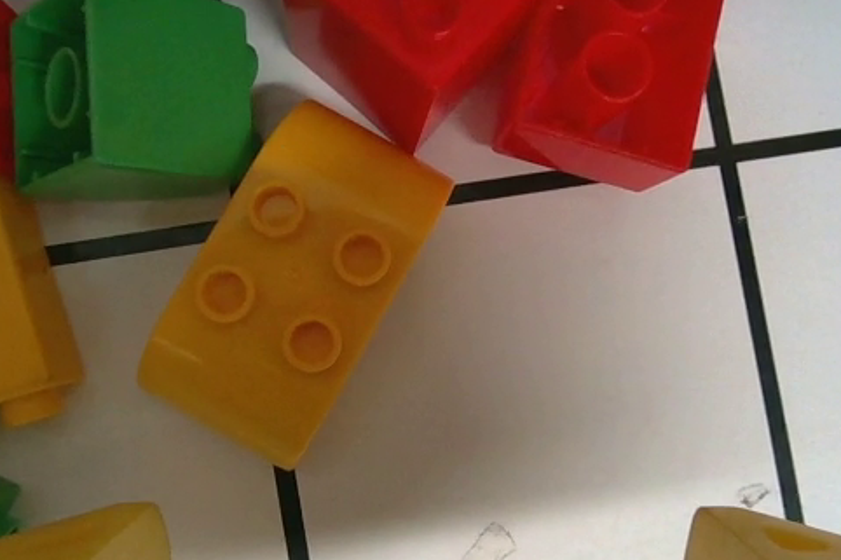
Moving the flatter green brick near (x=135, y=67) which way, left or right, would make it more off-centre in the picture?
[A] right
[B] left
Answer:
[B] left
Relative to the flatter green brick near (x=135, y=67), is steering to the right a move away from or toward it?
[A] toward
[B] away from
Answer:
[B] away from
